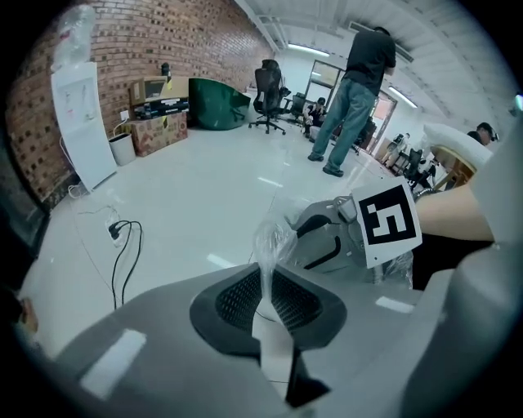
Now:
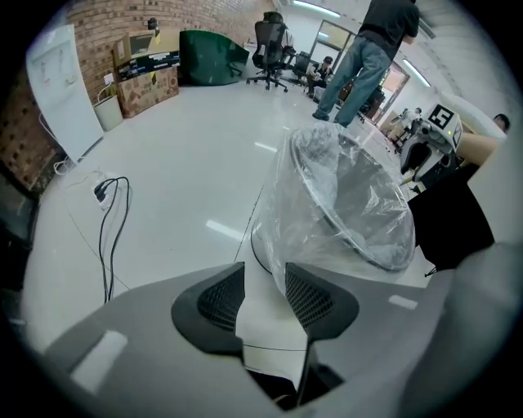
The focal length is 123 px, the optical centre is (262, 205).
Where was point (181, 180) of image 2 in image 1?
[187, 227]
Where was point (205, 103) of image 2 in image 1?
[211, 147]
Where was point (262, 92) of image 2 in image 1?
[263, 135]
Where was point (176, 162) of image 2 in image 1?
[183, 209]
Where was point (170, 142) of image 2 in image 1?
[178, 188]
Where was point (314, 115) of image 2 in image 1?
[309, 158]
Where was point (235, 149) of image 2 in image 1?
[235, 199]
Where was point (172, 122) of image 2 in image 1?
[180, 166]
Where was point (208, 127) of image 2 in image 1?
[212, 175]
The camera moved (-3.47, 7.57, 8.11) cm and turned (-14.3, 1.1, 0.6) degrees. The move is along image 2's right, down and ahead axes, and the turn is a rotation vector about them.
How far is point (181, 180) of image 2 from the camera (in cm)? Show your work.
In image 1: (187, 227)
Lens distortion: too large to triangulate
Depth ≈ 42.1 cm
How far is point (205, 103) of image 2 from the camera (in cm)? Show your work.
In image 1: (211, 147)
Lens distortion: too large to triangulate
Depth ≈ 82.5 cm
